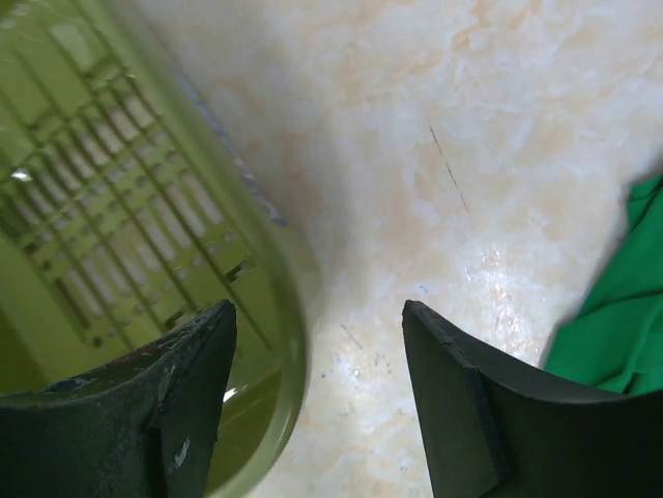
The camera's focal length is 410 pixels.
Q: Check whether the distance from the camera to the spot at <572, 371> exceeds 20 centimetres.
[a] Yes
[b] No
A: a
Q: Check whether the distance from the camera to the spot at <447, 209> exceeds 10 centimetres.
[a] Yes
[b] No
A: a
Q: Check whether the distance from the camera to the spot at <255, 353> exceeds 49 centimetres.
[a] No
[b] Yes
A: a
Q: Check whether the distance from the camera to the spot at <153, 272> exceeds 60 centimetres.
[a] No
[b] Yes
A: a
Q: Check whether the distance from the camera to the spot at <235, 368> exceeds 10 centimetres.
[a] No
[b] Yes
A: b
